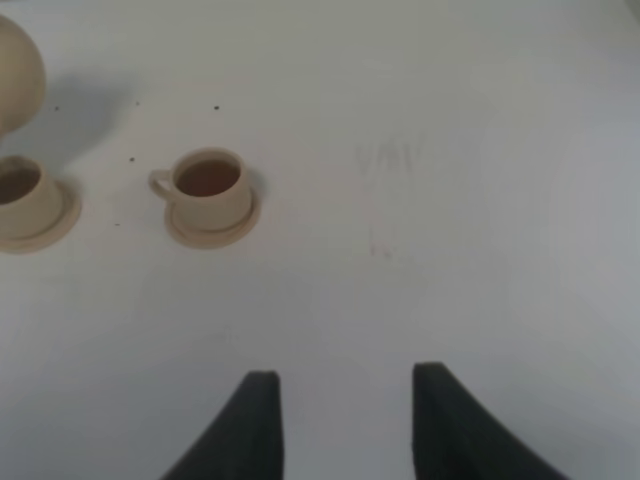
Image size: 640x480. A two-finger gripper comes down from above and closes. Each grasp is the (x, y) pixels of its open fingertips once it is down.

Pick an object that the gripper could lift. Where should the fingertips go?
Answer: [[159, 213], [263, 187]]

